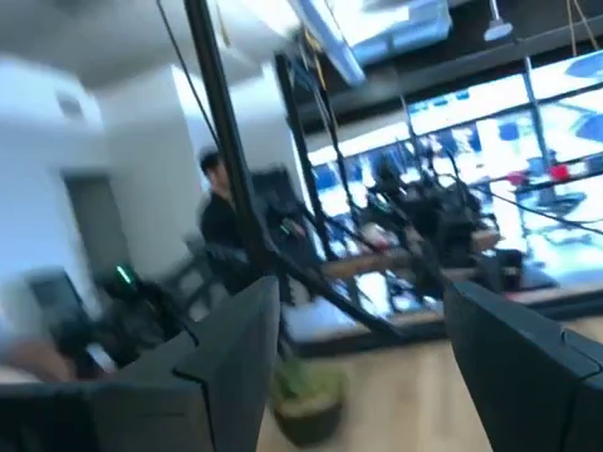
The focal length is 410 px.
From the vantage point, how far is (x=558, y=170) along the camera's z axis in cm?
384.7

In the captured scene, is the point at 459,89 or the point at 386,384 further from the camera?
the point at 459,89

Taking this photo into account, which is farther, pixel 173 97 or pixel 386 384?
pixel 173 97

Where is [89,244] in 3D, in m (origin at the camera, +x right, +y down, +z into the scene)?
(-1.958, 0.170, 3.958)

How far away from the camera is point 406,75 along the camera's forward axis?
4.165 metres

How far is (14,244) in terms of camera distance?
11.013ft

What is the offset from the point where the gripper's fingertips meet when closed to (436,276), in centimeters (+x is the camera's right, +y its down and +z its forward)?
(17.5, 5.4, 46.4)

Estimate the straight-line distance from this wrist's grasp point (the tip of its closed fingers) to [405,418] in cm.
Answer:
47.6

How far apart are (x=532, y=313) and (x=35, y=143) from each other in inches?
169.26

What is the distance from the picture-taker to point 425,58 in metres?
4.090

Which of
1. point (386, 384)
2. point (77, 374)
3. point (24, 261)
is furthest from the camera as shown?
point (24, 261)

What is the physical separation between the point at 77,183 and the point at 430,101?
3.526 m

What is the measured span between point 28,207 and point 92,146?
3.047 ft

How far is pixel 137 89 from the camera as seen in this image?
409.6 centimetres

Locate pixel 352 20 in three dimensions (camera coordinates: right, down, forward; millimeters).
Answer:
(464, -1846, 3644)

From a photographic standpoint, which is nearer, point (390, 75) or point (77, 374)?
point (77, 374)

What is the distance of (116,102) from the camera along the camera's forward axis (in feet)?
13.680

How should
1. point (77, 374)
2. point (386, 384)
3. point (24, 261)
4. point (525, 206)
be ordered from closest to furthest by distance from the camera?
point (386, 384) < point (77, 374) < point (24, 261) < point (525, 206)

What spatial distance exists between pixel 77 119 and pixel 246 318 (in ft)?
15.118

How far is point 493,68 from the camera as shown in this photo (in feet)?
12.879

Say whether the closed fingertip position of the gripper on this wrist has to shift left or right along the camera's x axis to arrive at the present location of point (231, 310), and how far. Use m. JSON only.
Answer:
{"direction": "left", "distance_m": 0.033}

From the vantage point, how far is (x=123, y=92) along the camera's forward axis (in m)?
4.130

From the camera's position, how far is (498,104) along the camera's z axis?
396.9 centimetres

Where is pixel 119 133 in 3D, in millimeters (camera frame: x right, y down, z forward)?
(-1787, -916, 4197)

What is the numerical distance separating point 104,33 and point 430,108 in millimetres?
3031

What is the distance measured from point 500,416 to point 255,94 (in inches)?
164.35

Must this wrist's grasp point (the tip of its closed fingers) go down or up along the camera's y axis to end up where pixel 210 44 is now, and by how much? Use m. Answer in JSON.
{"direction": "up", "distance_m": 0.332}
